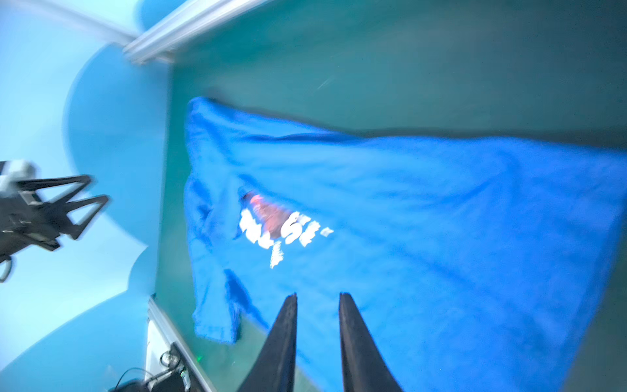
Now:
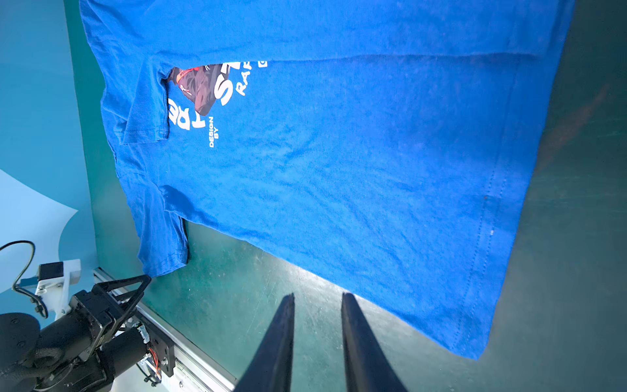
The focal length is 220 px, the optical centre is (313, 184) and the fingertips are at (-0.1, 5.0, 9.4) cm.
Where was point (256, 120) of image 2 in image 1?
[316, 267]
